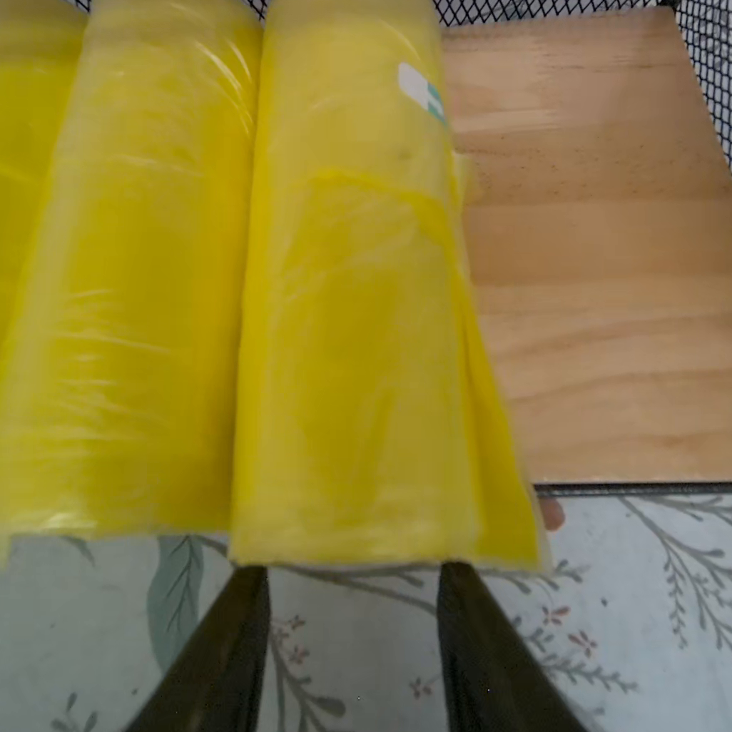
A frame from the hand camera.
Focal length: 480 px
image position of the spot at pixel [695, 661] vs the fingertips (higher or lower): lower
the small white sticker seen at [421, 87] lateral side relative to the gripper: right
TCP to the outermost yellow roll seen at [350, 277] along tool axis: 18 mm
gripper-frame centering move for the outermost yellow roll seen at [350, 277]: left by 3 mm; up by 55 mm
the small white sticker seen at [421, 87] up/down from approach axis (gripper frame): up by 82 mm
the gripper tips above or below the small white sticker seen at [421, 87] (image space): below
